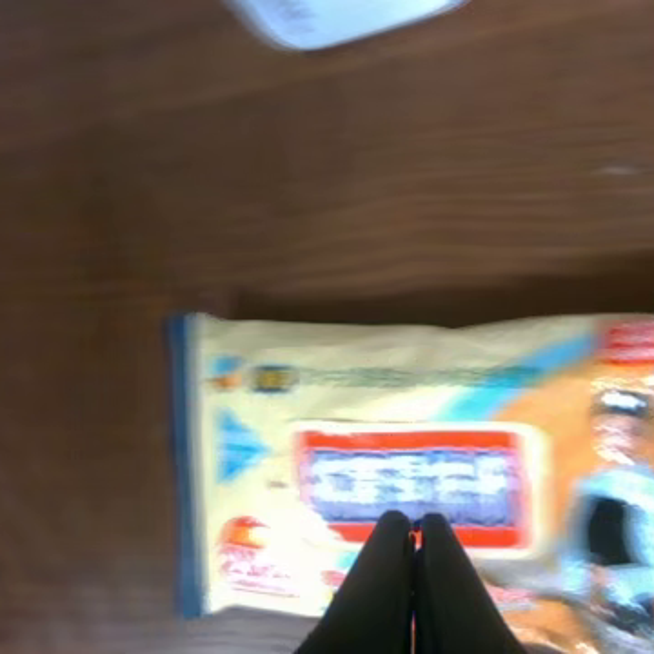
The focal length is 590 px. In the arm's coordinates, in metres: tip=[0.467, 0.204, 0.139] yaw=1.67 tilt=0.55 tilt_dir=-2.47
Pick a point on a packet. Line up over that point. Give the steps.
Packet: at (538, 426)
Where the gripper would land: (513, 436)
Offset right in the image ≈ 0.008 m
Offset up in the image ≈ 0.004 m
Image right, in the arm's axes = (cos(yaw), sin(yaw)) = (cos(1.67), sin(1.67)) = (-0.099, 0.995)
Image up, in the arm's axes = (-sin(yaw), cos(yaw)) = (-0.995, -0.099)
Move = offset right * image right + offset up * image up = 0.008 * (-0.099, 0.995) + 0.004 * (-0.995, -0.099) = (-0.005, 0.008) m
New position = tip + move = (0.467, 0.204) + (-0.005, 0.008) = (0.462, 0.212) m
Length of the move = sqrt((-0.005)^2 + 0.008^2) = 0.009 m
Lined up already (within 0.02 m)? 0.009 < 0.02, so yes
